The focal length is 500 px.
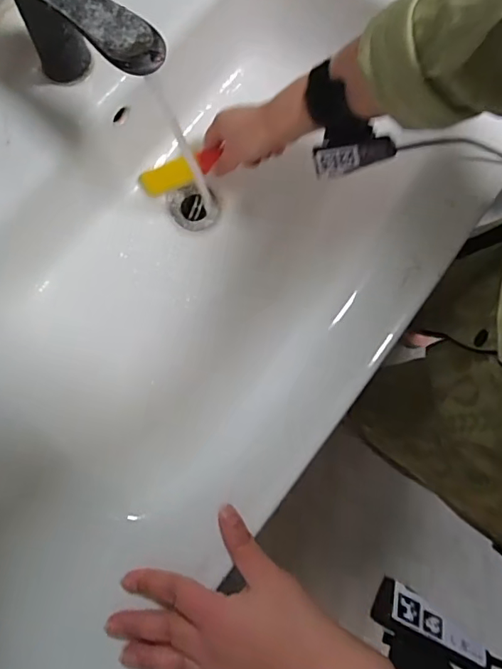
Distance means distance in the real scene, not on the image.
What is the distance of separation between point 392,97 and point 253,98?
277 millimetres

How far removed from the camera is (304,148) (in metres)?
0.555

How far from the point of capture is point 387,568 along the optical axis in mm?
1280

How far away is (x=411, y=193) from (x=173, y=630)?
1.345 feet

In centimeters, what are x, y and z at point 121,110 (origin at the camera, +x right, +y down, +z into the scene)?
(-13.9, -24.1, 47.8)

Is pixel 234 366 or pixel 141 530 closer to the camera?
pixel 141 530

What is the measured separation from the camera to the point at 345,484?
53.26 inches

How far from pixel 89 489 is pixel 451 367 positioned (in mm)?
368

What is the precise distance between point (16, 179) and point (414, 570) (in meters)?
1.179

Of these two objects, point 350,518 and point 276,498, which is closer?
point 276,498

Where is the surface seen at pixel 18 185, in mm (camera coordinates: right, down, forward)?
(-266, -174, 519)

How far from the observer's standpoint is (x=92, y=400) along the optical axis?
55.7cm

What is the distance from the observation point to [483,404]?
0.475 metres

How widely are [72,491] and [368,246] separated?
0.363m

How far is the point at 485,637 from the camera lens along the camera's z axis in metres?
1.216

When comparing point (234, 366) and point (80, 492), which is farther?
point (234, 366)

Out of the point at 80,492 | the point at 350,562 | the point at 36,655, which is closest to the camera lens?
the point at 36,655

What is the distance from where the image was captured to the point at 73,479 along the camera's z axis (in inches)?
19.93

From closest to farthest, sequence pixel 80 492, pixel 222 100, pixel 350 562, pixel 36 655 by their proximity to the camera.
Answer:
pixel 36 655, pixel 80 492, pixel 222 100, pixel 350 562

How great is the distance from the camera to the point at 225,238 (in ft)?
2.019

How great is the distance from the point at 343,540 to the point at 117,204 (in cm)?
99.0

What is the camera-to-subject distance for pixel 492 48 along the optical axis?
12.10 inches

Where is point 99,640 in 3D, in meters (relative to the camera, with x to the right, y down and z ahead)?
(-0.130, 0.235, 0.461)
